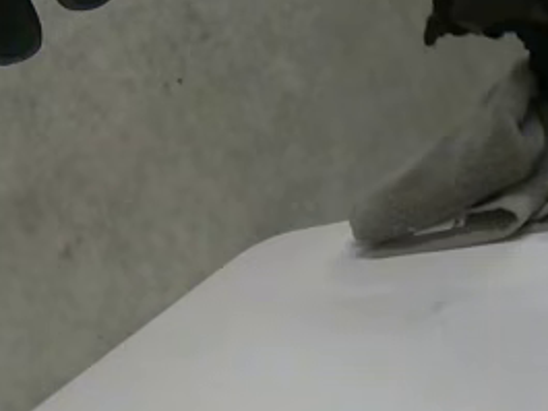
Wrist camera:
Range to pixel x=486, y=253?
Answer:
About 603 millimetres from the camera.
Let me know the depth of pixel x=40, y=407.
Answer:
Approximately 744 millimetres.
Any idea how far pixel x=191, y=257 is from pixel x=410, y=153?
Answer:
Estimated: 471 millimetres.
Can you tell if pixel x=203, y=77 is more than 450 millimetres away from the camera?
Answer:
yes
